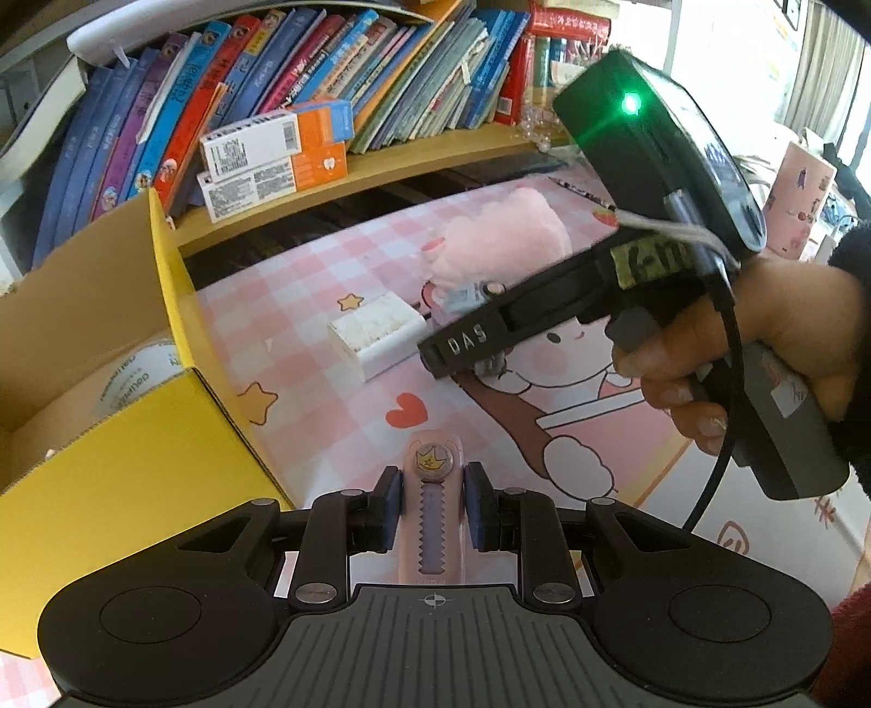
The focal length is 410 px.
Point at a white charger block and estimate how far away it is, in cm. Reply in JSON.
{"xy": [379, 335], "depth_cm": 24.2}
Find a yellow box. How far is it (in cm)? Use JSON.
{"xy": [134, 477], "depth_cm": 10.9}
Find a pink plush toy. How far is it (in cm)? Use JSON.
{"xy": [515, 237], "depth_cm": 25.0}
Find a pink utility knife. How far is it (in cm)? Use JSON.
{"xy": [430, 554], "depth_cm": 12.3}
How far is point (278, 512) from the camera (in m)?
0.09
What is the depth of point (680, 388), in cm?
13.9
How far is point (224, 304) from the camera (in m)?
0.30
